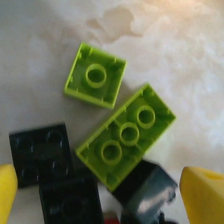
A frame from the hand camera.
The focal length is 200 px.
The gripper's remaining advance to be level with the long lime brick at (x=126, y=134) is 39 millimetres.
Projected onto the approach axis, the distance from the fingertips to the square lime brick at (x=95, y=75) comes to 53 millimetres.
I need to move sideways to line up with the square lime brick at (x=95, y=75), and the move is 2 millimetres left.
